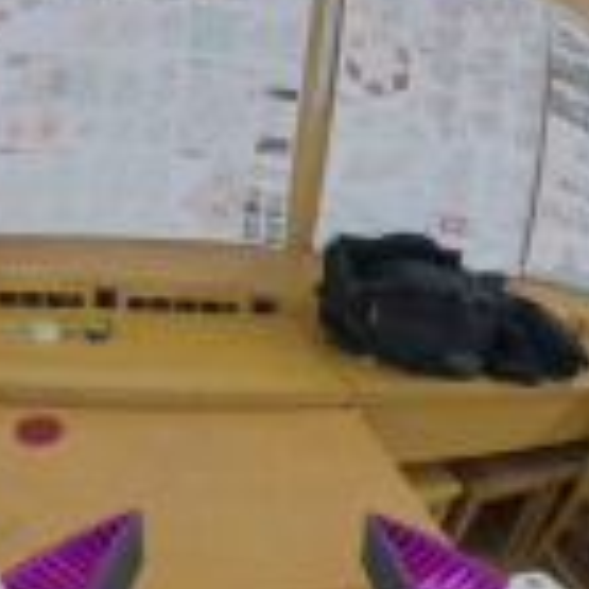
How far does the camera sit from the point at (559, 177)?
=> I'd say 60.9 in.
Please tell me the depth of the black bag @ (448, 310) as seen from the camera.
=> Its depth is about 40.2 in.
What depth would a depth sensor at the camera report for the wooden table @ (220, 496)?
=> 25.3 in.
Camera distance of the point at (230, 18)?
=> Approximately 43.2 in.
